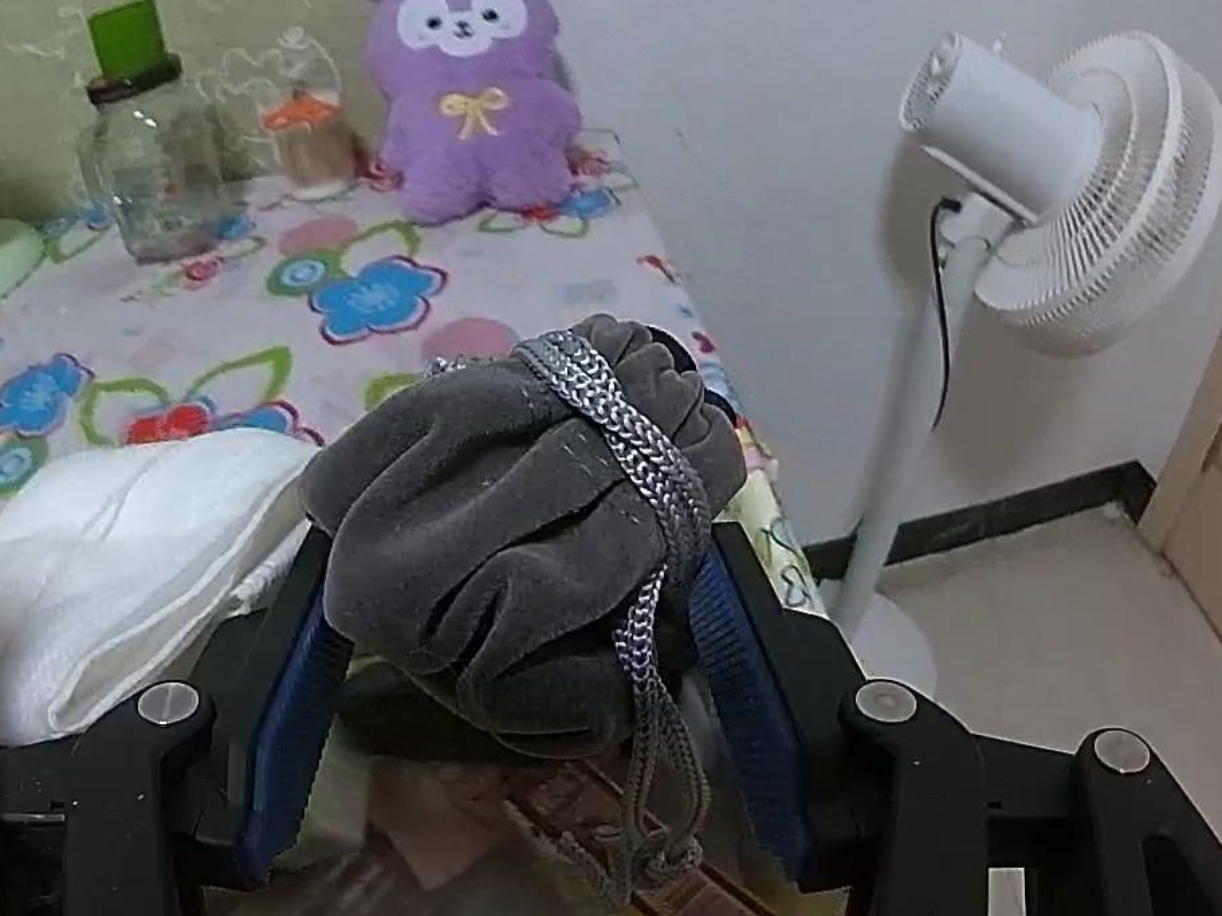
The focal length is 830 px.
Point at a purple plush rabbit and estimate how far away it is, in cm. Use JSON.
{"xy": [460, 42], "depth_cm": 54.1}
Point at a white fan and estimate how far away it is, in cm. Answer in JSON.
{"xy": [1093, 168], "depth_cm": 51.7}
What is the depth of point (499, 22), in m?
0.55
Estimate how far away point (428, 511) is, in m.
0.10
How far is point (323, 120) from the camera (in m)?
0.59
